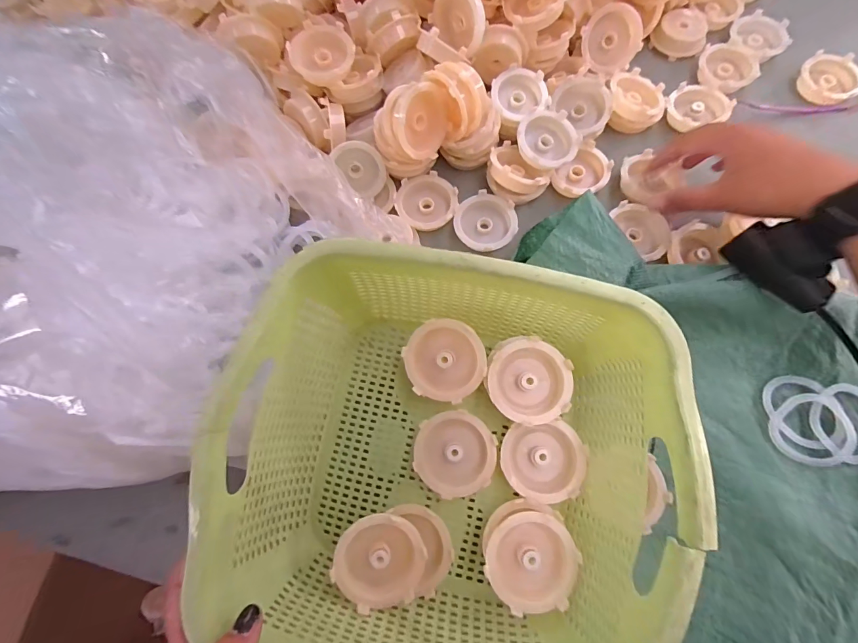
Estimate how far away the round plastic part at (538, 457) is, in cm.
28.0
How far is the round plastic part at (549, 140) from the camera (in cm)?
36.3
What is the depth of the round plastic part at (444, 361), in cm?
28.1
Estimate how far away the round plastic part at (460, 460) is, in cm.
28.2
